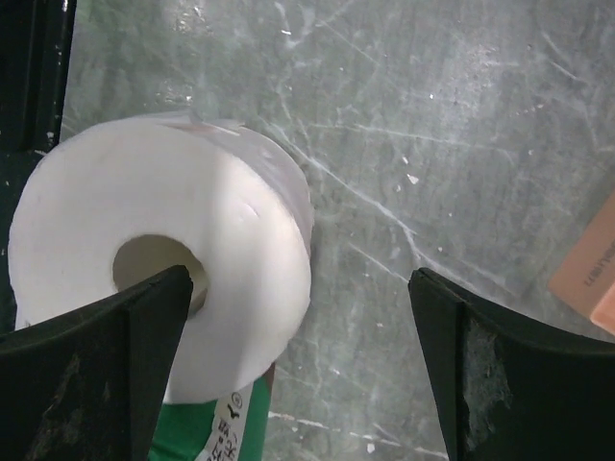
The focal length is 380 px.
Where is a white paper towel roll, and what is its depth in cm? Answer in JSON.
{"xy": [139, 196], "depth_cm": 12.9}
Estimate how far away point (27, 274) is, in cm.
13.6
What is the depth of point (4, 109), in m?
0.212
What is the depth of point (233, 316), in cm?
14.1
